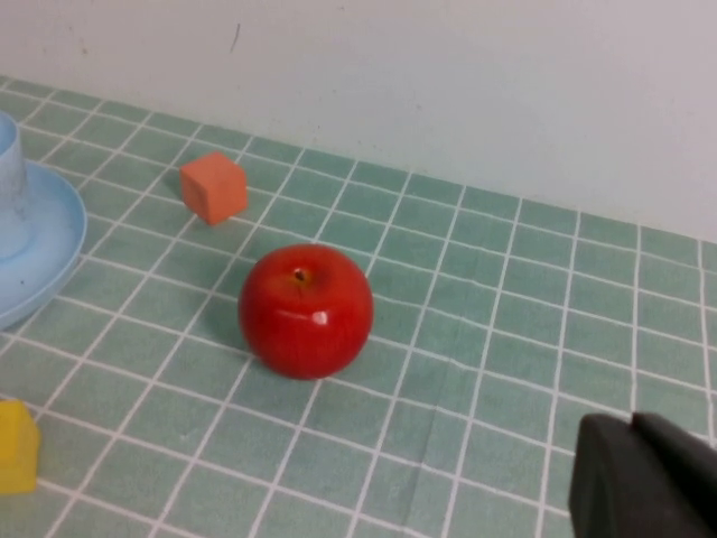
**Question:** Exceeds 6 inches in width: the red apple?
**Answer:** No

